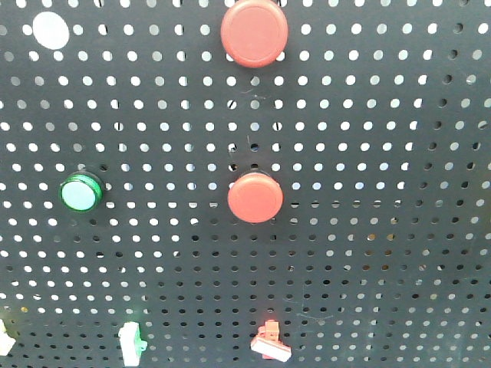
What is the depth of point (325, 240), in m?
0.306
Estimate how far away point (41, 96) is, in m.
0.255
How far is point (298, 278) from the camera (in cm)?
32.4
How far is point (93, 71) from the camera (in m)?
0.248
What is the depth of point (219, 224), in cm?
29.9
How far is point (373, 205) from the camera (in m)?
0.294
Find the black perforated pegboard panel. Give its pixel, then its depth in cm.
(149, 99), 25.5 cm
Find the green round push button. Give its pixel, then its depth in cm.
(80, 192), 27.3 cm
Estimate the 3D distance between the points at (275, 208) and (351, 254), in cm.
9.3
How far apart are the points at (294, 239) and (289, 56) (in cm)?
14.2
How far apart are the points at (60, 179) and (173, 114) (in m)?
0.102
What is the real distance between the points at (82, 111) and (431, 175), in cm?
25.6
